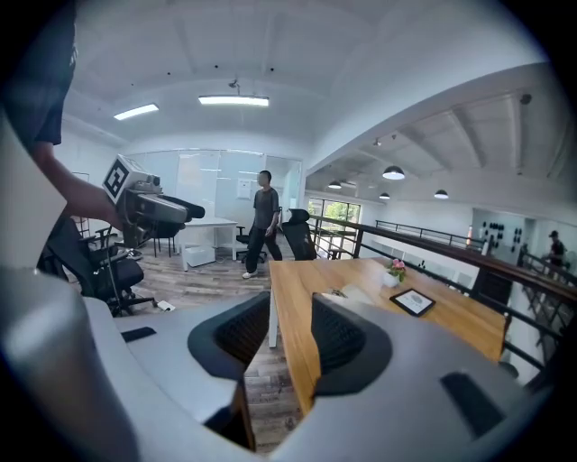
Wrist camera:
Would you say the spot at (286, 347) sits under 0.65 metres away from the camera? yes
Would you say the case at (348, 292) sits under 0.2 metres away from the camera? no
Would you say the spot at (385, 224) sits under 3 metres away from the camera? no
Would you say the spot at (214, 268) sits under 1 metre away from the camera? no
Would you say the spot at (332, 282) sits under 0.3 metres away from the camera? no
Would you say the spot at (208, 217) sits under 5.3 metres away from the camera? yes
